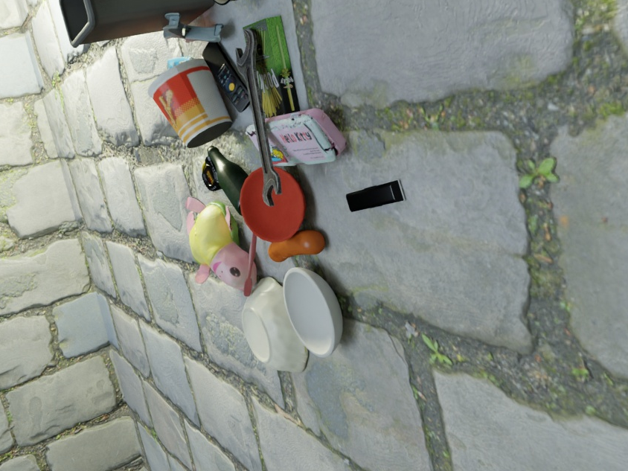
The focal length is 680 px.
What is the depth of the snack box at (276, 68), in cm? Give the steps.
Edge pixels: (261, 19), (283, 114)
Actual span: about 14.8 cm
Span in the image = sqrt((283 - 261)^2 + (114 - 19)^2) = 98 px
Distance from the camera = focal length * actual span / span in the image = 680 * 14.8 / 98 = 102.7 cm
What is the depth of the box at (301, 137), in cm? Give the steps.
Edge pixels: (254, 145), (337, 127)
Actual span: about 12.4 cm
Span in the image = sqrt((337 - 254)^2 + (145 - 127)^2) = 85 px
Distance from the camera = focal length * actual span / span in the image = 680 * 12.4 / 85 = 99.2 cm
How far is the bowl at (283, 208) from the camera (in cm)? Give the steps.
Edge pixels: (274, 167), (274, 242)
Actual span: about 11.9 cm
Span in the image = 242 - 167 = 75 px
Distance from the camera = focal length * actual span / span in the image = 680 * 11.9 / 75 = 107.9 cm
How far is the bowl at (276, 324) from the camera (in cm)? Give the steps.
Edge pixels: (261, 279), (298, 372)
Actual span: about 18.9 cm
Span in the image = sqrt((298 - 261)^2 + (372 - 279)^2) = 100 px
Distance from the camera = focal length * actual span / span in the image = 680 * 18.9 / 100 = 128.5 cm
